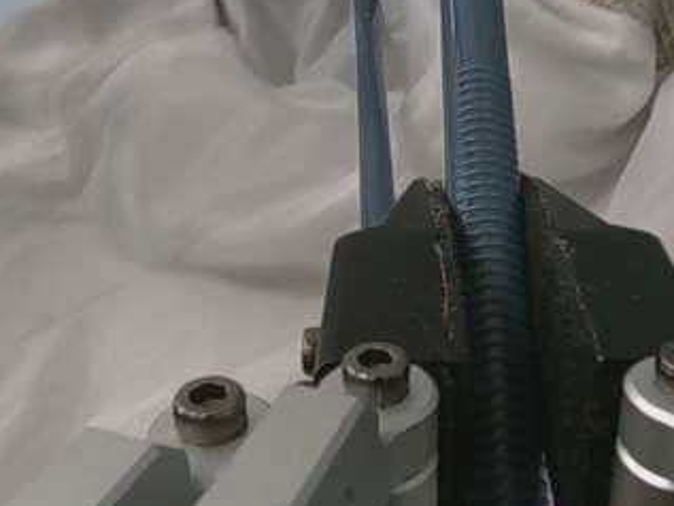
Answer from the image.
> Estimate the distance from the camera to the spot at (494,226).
12.6 cm
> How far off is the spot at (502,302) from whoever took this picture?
11.9 cm
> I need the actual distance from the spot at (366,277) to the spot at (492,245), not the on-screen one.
2.8 cm
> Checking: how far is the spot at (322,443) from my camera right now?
7.4 cm
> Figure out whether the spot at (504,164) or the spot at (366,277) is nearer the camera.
the spot at (366,277)
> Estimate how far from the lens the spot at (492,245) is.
12.4 cm
